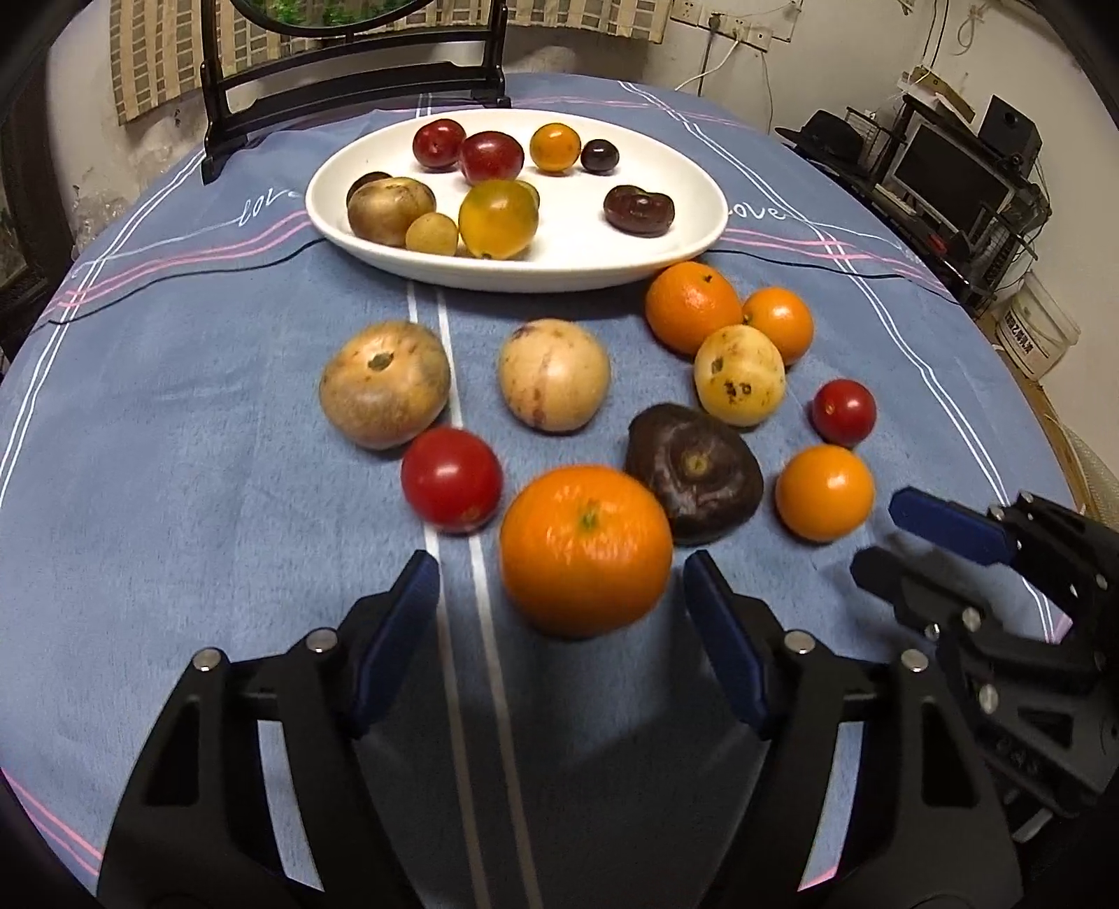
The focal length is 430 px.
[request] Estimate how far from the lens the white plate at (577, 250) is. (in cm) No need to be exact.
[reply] 21
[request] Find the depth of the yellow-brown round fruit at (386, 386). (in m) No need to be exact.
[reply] 0.12
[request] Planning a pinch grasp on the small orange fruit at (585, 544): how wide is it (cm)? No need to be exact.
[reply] 4
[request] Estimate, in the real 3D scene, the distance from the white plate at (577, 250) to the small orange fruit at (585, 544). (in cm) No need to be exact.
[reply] 17
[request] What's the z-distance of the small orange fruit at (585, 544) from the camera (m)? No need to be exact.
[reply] 0.09
